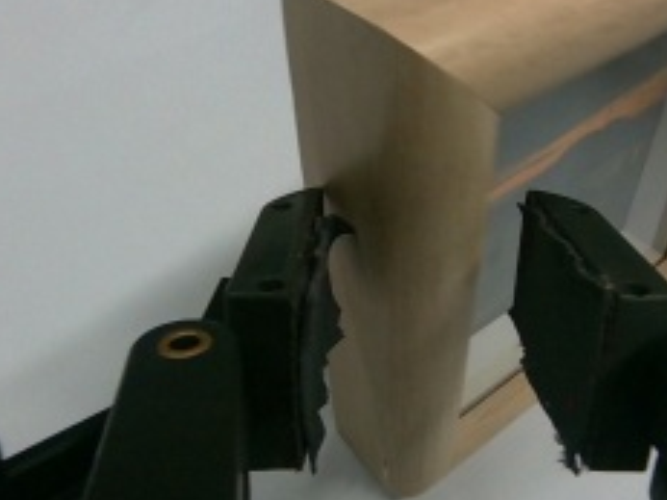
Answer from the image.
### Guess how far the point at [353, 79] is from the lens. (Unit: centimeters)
About 8.4 cm.

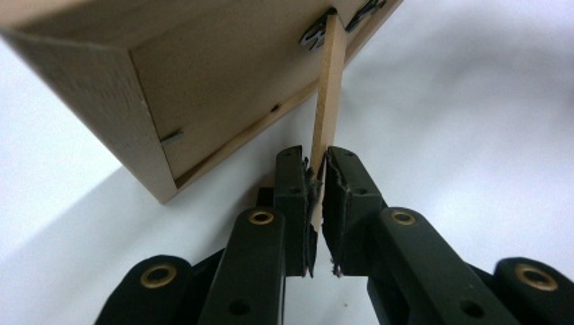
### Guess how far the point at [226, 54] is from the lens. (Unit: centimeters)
About 7.5 cm.

